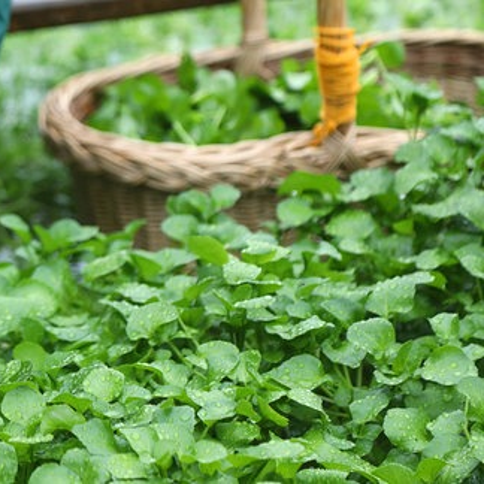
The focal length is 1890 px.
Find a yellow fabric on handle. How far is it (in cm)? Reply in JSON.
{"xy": [336, 78], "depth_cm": 175.7}
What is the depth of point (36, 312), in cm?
149.0
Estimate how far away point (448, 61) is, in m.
2.19
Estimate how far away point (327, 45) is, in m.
1.75
